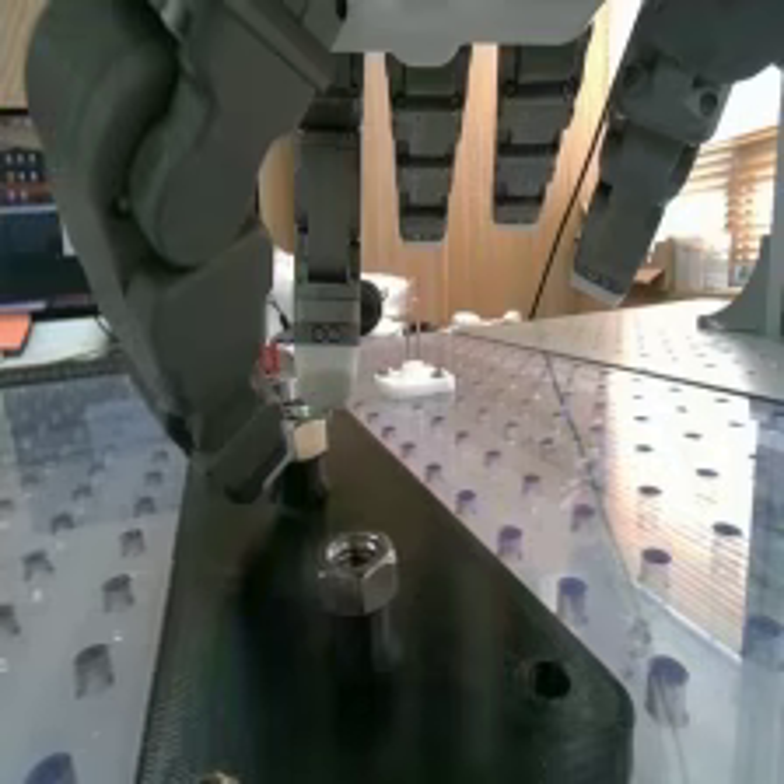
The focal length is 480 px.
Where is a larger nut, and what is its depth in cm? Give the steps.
Location: (358, 572)
Edges: (358, 533), (358, 614)
Size in the image = 614 - 533 = 81 px
Real size ≈ 1.3 cm
Distance = focal length × real size / size in the image = 480 × 1.3 / 81 = 7.7 cm
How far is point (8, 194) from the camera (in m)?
0.94
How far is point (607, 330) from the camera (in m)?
0.46
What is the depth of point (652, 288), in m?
2.77
